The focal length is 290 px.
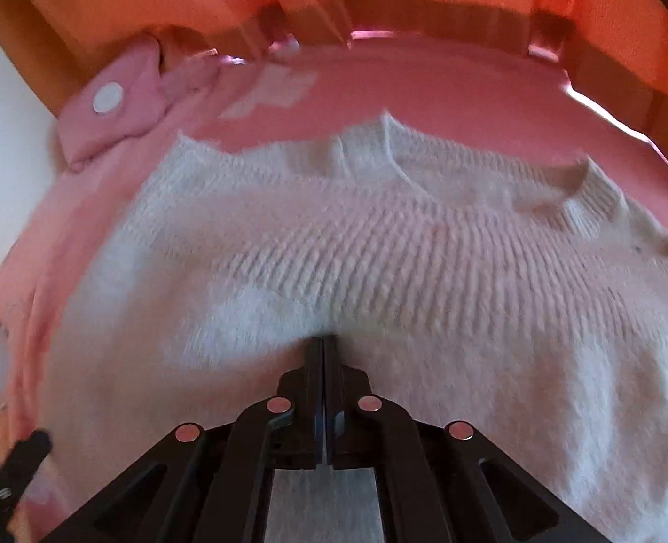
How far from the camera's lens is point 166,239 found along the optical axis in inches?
5.85

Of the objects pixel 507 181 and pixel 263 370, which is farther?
pixel 507 181

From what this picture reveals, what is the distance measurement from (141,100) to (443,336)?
0.41 meters

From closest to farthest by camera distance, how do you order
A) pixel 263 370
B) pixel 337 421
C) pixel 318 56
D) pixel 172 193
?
pixel 337 421, pixel 263 370, pixel 172 193, pixel 318 56

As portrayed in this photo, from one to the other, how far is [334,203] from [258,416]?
0.11m

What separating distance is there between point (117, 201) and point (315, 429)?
0.28 m

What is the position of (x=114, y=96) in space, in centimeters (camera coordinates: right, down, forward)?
(-29.0, -23.9, 25.3)

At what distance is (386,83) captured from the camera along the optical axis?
229 mm

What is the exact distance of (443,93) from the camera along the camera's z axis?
210mm

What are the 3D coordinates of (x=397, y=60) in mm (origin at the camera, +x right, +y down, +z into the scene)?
(71, -226, 248)

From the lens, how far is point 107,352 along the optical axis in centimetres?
11.5

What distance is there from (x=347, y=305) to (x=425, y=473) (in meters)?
0.07

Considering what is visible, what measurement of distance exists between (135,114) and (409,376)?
0.41 meters

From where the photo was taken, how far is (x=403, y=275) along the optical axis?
0.364ft

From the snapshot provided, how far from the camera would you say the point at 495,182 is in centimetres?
15.3

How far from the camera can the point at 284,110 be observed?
0.23m

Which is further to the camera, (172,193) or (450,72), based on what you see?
(450,72)

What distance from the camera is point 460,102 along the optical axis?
0.660 ft

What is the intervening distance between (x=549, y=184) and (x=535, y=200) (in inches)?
0.94

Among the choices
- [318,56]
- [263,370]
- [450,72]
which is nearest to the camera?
[263,370]

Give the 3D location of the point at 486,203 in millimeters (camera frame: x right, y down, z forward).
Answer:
(87, -39, 147)

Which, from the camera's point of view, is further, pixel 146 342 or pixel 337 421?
pixel 146 342

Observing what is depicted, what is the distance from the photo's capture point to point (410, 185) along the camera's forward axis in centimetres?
15.8
